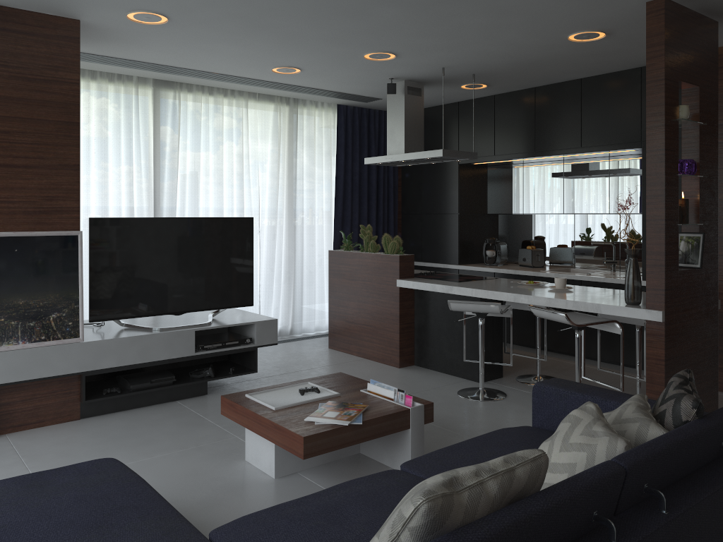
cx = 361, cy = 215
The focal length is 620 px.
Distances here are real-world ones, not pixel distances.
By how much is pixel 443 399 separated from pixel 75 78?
129 inches

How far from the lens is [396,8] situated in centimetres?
376

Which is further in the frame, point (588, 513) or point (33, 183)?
point (33, 183)

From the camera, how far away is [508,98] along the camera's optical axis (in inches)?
248

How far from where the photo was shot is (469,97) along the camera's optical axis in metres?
6.57

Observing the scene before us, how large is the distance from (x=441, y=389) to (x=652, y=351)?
5.27 feet

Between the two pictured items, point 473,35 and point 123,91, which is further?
point 123,91

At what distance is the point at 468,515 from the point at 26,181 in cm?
341

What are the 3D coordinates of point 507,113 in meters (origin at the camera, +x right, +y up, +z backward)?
(1.47, 1.03, -6.31)

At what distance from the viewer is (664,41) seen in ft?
11.7

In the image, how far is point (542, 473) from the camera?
158 cm

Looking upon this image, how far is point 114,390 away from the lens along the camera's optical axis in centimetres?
411

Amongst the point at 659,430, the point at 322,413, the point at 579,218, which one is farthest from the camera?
the point at 579,218

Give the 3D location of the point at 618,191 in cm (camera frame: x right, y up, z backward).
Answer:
(242, 22, -589)

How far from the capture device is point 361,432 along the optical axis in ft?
9.55

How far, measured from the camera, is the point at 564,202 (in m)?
6.34

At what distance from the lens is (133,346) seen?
4.13 meters

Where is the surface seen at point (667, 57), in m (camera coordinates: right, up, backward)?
(1.76, 0.91, -3.58)

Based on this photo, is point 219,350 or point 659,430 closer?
point 659,430

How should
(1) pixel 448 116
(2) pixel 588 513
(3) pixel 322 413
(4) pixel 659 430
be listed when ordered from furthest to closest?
(1) pixel 448 116 > (3) pixel 322 413 > (4) pixel 659 430 > (2) pixel 588 513

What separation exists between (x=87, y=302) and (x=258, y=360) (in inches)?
61.8

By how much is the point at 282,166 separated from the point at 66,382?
10.8 feet

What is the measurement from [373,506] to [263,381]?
292 cm
